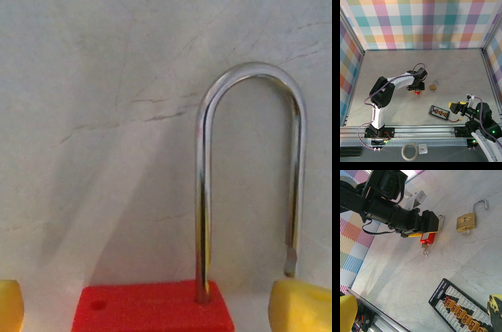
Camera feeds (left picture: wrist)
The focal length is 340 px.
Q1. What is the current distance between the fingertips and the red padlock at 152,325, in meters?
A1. around 0.013 m

